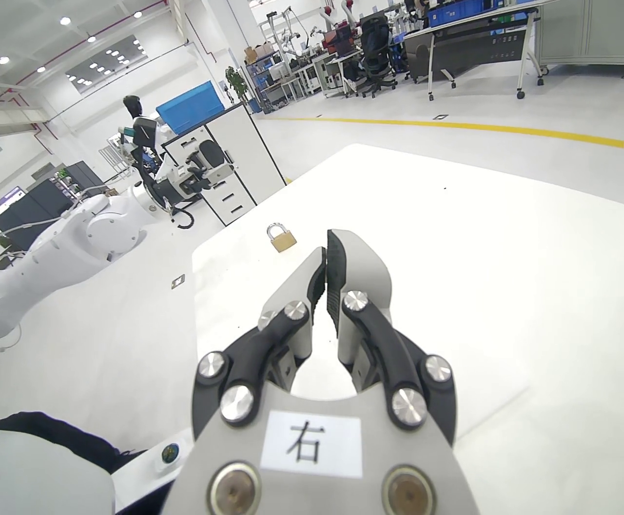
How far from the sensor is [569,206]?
272mm

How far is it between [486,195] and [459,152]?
170.0 cm

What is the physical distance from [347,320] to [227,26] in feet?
19.57

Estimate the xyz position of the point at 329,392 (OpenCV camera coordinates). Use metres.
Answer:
(0.014, 0.158, 0.245)

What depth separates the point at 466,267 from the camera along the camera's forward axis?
278 mm

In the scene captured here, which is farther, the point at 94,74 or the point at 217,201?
the point at 94,74

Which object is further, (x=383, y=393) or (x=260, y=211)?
(x=260, y=211)

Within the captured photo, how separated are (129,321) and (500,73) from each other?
4.37 m

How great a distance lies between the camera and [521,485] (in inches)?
5.64

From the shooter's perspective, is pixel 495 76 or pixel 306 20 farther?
pixel 306 20

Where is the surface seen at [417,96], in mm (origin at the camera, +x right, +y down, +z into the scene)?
(1233, -1803, 2825)

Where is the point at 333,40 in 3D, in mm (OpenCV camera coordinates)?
(272, -3324, 3706)

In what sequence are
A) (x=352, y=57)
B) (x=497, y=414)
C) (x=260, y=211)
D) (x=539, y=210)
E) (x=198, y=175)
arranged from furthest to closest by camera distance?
(x=352, y=57) > (x=260, y=211) > (x=198, y=175) > (x=539, y=210) > (x=497, y=414)

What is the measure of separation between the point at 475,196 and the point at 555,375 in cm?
25.5

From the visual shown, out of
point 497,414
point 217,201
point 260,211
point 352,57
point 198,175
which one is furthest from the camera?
point 352,57

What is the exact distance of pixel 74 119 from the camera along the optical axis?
405.5cm

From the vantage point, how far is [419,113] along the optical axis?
2.48 m

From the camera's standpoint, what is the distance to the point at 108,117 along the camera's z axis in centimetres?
429.6

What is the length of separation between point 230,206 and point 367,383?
1857mm

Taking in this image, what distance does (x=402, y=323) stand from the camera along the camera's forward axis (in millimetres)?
264

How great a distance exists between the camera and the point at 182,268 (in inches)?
84.73

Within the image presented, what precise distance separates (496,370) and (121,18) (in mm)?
6897

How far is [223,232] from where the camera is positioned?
66.7 cm
